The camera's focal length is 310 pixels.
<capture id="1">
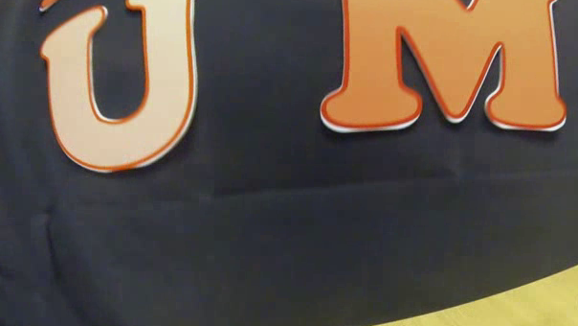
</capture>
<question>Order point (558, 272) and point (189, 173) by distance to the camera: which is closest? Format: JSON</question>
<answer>{"estimate": "point (189, 173)"}</answer>
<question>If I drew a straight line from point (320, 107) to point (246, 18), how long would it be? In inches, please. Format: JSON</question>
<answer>{"estimate_in": 6.2}</answer>
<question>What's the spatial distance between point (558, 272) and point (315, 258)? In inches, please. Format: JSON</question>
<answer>{"estimate_in": 23.4}</answer>
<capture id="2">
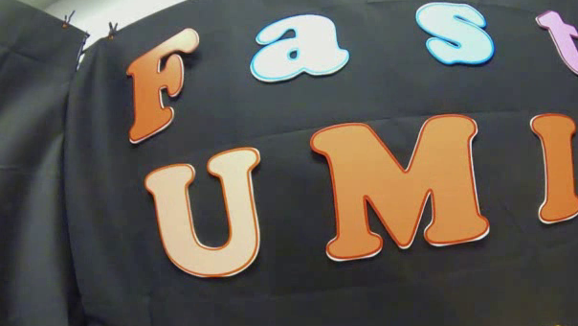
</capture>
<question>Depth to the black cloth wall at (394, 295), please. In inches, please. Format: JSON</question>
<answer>{"estimate_in": 22.0}</answer>
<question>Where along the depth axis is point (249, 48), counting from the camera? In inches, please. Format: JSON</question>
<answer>{"estimate_in": 29.3}</answer>
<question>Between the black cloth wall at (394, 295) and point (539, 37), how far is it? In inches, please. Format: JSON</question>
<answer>{"estimate_in": 34.2}</answer>
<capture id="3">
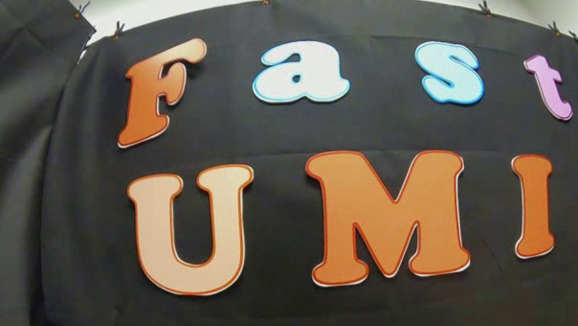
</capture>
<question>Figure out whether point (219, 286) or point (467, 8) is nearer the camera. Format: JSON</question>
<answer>{"estimate": "point (219, 286)"}</answer>
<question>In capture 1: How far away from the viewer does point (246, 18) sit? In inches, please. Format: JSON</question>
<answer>{"estimate_in": 13.0}</answer>
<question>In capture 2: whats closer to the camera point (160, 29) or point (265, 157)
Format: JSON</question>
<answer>{"estimate": "point (265, 157)"}</answer>
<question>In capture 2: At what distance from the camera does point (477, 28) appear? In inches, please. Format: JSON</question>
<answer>{"estimate_in": 23.9}</answer>
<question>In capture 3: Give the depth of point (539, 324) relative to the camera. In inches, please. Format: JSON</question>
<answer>{"estimate_in": 19.0}</answer>
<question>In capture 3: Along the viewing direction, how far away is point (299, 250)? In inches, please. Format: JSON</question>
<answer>{"estimate_in": 23.6}</answer>
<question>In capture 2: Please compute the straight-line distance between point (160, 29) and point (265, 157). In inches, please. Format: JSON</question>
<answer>{"estimate_in": 25.9}</answer>
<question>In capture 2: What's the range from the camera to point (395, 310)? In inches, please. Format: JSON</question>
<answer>{"estimate_in": 21.8}</answer>
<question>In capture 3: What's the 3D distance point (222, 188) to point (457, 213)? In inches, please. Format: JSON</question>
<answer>{"estimate_in": 20.6}</answer>
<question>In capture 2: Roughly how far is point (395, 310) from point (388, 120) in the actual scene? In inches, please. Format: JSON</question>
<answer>{"estimate_in": 18.5}</answer>
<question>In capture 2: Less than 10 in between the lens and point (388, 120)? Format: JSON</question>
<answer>{"estimate": false}</answer>
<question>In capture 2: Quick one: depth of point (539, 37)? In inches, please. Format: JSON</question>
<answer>{"estimate_in": 22.2}</answer>
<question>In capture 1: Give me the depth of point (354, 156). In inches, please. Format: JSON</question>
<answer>{"estimate_in": 13.9}</answer>
